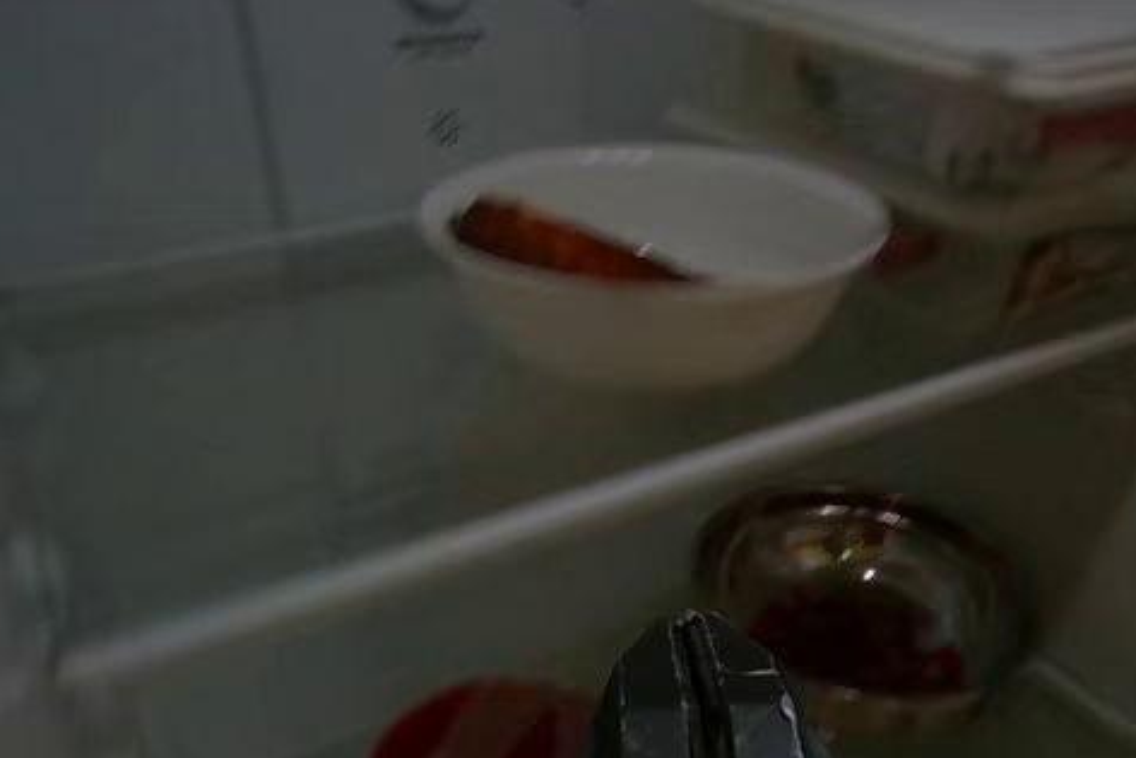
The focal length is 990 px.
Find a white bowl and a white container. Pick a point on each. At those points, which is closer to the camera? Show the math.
White bowl: at (696, 217), depth ≈ 35.5 cm
White container: at (980, 75), depth ≈ 27.5 cm
Comparison: 27.5 < 35.5
Answer: white container
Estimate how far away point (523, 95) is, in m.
0.429
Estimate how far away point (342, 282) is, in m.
0.426
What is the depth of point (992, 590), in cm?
45.0
